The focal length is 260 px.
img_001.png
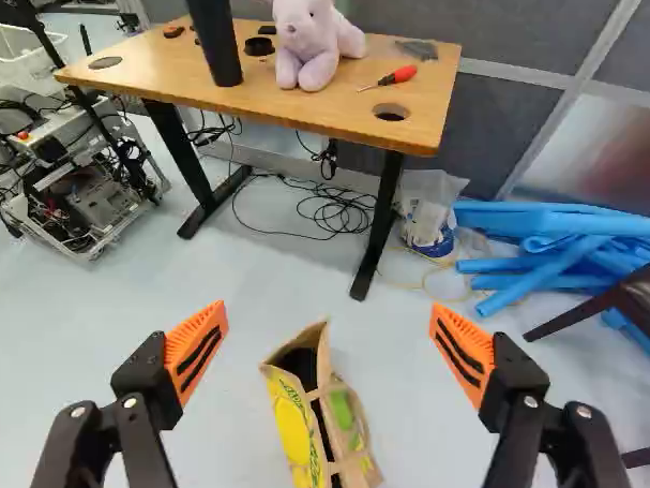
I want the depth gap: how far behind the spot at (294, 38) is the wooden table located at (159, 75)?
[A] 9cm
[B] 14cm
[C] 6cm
A
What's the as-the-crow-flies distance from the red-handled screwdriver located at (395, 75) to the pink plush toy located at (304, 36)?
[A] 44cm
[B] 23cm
B
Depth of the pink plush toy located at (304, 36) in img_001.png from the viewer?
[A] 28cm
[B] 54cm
B
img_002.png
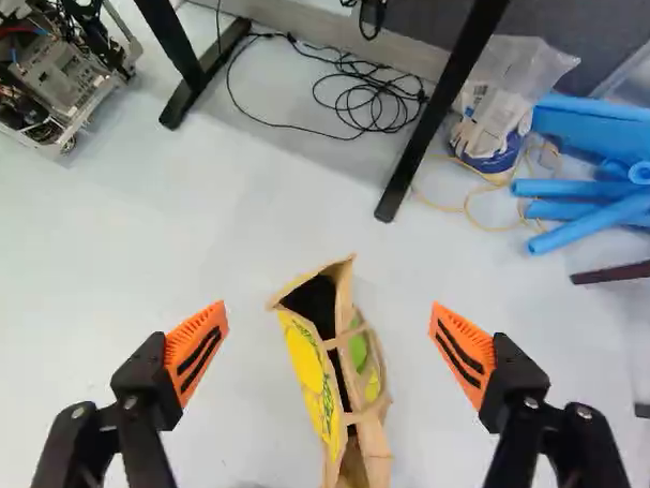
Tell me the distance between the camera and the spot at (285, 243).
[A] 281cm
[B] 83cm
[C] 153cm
B
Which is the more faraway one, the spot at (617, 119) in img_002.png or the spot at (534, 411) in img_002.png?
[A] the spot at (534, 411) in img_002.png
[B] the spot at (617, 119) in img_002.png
B
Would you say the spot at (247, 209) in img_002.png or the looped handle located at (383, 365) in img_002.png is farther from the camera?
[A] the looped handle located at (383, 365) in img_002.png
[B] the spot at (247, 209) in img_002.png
B
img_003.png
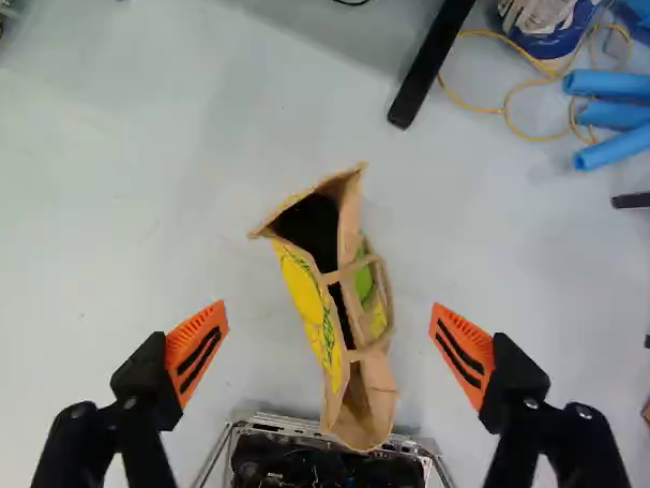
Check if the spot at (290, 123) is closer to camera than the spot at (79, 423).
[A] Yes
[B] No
B
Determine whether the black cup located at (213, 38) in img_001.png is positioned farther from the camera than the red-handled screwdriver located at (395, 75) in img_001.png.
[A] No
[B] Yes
A
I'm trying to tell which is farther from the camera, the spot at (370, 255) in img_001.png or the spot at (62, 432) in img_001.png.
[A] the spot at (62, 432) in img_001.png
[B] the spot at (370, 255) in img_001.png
B
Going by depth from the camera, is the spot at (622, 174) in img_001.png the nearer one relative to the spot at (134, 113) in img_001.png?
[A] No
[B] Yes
B
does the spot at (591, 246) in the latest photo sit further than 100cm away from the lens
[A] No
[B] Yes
A
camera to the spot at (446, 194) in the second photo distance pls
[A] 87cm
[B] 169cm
A
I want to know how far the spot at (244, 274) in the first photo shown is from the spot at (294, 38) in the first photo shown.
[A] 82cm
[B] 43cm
A
